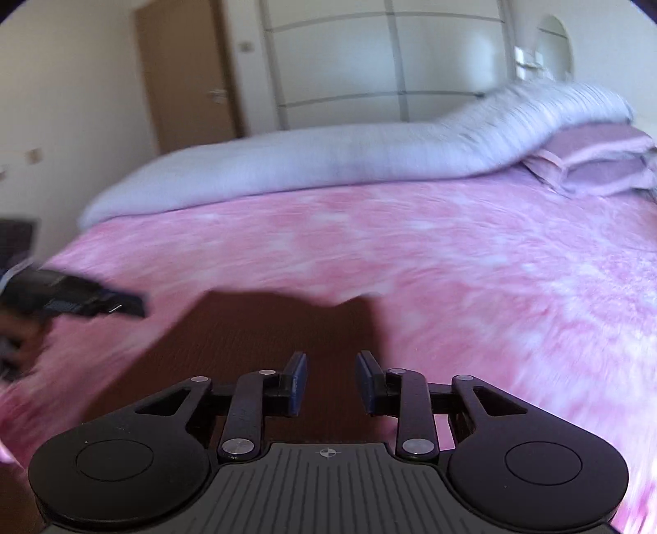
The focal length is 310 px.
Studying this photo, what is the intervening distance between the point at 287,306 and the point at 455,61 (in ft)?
6.586

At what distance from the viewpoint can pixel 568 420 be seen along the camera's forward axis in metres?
0.185

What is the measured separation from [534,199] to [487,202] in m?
0.134

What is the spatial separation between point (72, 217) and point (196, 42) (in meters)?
1.478

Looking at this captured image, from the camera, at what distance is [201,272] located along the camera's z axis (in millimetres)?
484

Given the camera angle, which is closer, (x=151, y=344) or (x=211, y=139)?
(x=151, y=344)

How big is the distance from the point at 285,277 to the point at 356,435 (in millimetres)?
280

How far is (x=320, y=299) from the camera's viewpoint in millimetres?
382

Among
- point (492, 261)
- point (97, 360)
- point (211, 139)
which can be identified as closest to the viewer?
point (97, 360)

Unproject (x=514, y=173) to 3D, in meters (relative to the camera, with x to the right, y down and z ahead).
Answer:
(0.520, -0.323, 0.723)

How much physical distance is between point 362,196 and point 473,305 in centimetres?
43.2

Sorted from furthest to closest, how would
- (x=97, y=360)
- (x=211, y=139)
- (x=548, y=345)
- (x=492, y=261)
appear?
1. (x=211, y=139)
2. (x=492, y=261)
3. (x=97, y=360)
4. (x=548, y=345)

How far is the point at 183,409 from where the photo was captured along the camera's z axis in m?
0.069

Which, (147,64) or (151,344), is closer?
(151,344)

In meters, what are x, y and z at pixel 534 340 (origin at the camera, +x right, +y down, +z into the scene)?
(0.213, 0.056, 0.270)

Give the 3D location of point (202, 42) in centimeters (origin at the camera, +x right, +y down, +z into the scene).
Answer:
(-92.4, -174.4, 153.1)

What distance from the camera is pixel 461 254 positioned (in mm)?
434

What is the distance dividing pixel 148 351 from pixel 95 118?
2.110 meters

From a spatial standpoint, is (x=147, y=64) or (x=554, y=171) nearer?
(x=554, y=171)

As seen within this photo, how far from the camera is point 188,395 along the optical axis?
0.255 feet

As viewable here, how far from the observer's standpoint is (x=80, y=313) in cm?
26.8

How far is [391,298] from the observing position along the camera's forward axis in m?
0.370

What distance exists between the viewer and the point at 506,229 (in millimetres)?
487
